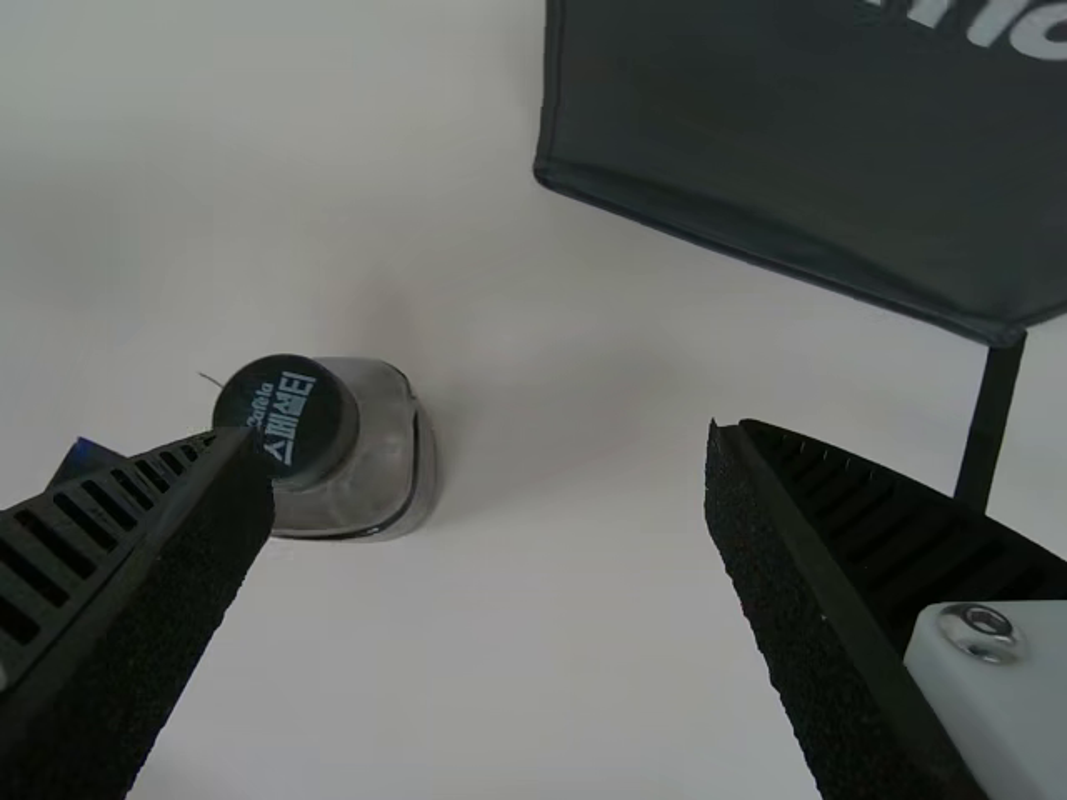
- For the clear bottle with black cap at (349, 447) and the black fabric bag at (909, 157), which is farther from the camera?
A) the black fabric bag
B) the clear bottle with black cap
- A
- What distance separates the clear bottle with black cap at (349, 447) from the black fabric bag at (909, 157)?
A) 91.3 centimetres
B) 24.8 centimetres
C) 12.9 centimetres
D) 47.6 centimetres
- B
